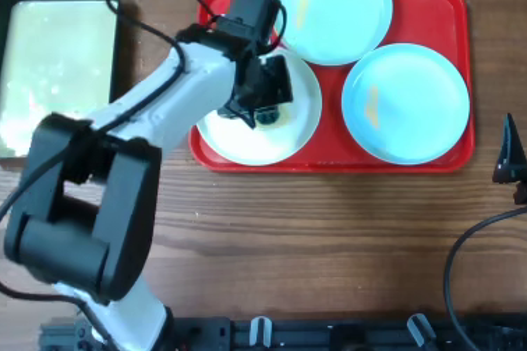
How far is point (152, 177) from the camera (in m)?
0.465
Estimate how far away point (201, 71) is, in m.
0.586
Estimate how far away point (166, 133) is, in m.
0.521
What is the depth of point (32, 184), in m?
0.459
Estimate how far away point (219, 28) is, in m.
0.704
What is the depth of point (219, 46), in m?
0.629
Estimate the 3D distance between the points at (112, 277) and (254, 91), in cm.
34.7
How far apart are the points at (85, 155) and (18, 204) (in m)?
0.057
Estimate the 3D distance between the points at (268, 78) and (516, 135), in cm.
30.7
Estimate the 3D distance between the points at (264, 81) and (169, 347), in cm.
32.3
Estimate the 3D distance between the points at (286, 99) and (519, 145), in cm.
28.7
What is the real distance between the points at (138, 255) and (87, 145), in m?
0.093
